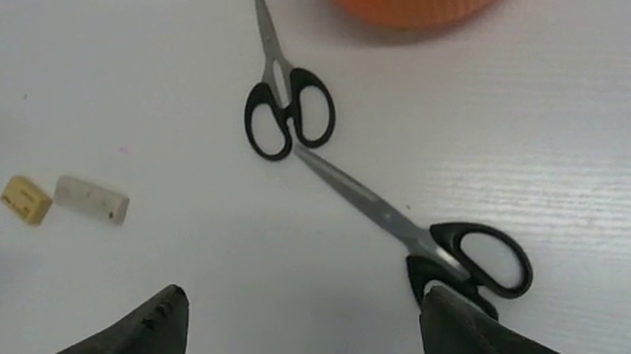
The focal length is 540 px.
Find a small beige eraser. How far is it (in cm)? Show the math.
Position in the image: (23, 196)
Edge pixels: (8, 183), (44, 215)
Apparent size = sqrt((44 - 8)**2 + (215 - 183)**2) = 48 px
True size ~ 3.6 cm
Distance = focal length * true size / apparent size = 540 * 3.6 / 48 = 40.5 cm
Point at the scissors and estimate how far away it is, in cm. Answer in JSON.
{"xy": [297, 78], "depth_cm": 33.3}
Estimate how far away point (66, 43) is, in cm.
39.1
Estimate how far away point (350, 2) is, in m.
0.271
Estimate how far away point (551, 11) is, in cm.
29.6
